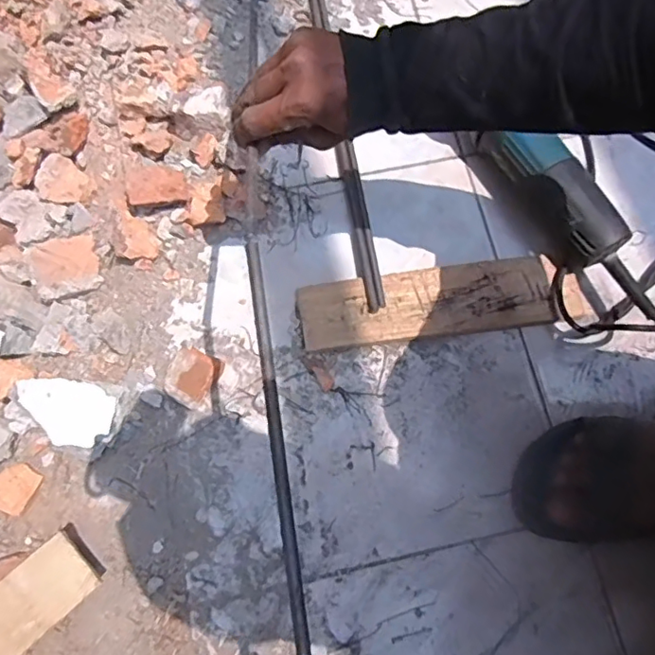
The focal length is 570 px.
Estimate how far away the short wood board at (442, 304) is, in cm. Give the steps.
Edges: (296, 315), (551, 285)
Actual size ≈ 26.8 cm
Size in pixels = sqrt((551 - 296)^2 + (315 - 285)^2) = 257 px
Depth = focal length * actual size / size in pixels = 570 * 26.8 / 257 = 59.4 cm
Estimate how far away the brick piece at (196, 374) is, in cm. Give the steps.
Edges: (204, 352), (179, 403)
Actual size ≈ 5.5 cm
Size in pixels = sqrt((204 - 179)^2 + (403 - 352)^2) = 57 px
Depth = focal length * actual size / size in pixels = 570 * 5.5 / 57 = 55.0 cm
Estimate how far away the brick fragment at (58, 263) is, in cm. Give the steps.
Edges: (30, 276), (98, 256)
Actual size ≈ 7.6 cm
Size in pixels = sqrt((98 - 30)^2 + (276 - 256)^2) = 71 px
Depth = focal length * actual size / size in pixels = 570 * 7.6 / 71 = 61.0 cm
